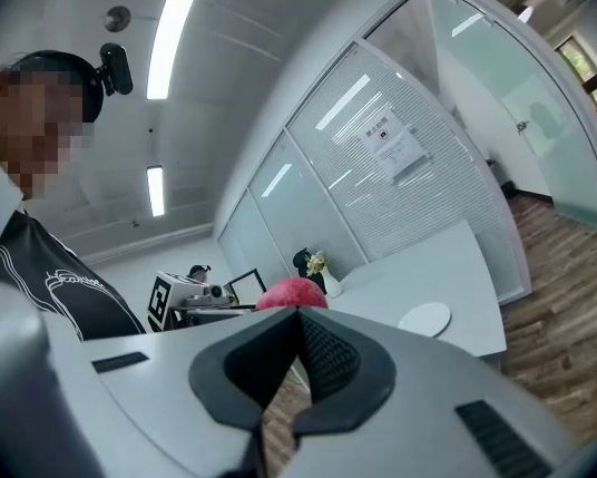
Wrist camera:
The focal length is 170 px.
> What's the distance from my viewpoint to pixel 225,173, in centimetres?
~298.5cm
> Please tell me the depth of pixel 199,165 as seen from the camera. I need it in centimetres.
~320.7cm
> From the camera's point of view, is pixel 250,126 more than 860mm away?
yep
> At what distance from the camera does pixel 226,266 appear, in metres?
~4.330m
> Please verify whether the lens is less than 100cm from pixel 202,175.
nope
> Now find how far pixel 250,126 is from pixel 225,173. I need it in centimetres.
~118.4cm
